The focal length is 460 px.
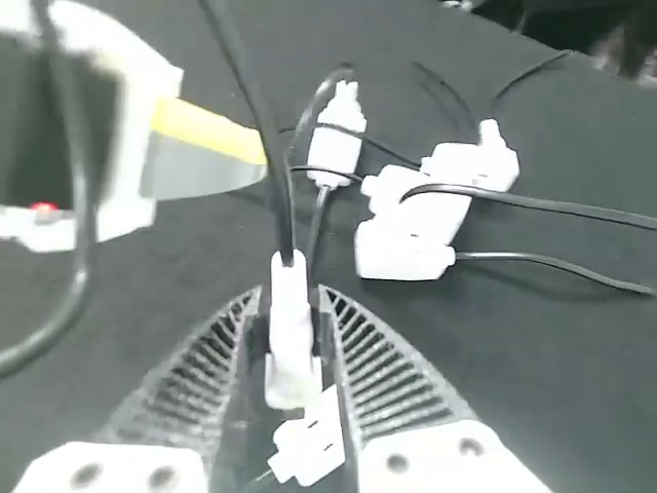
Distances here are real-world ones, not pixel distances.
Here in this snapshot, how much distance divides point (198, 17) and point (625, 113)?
1.164ft

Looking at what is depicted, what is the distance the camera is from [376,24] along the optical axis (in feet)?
1.330

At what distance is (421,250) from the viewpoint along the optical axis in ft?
0.881

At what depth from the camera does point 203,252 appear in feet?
0.919

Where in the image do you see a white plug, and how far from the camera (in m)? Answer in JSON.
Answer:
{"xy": [290, 340], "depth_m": 0.125}

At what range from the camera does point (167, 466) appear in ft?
0.240

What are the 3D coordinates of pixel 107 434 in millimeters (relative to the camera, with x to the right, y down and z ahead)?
(-37, 34, 81)

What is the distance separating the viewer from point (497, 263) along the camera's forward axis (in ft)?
0.952

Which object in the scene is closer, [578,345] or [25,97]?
[25,97]

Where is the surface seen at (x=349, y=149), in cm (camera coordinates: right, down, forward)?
(1.8, -6.0, 31.3)

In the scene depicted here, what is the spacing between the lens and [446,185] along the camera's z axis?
22.0 cm

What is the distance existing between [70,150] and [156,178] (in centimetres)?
2.2

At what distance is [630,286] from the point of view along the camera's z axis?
11.22 inches

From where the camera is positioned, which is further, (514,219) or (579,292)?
(514,219)

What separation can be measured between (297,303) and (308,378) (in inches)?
0.90

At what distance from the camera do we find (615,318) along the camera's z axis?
27.6cm

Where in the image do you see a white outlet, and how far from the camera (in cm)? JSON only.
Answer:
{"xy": [306, 450], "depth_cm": 22.7}

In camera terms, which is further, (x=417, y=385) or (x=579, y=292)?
(x=579, y=292)
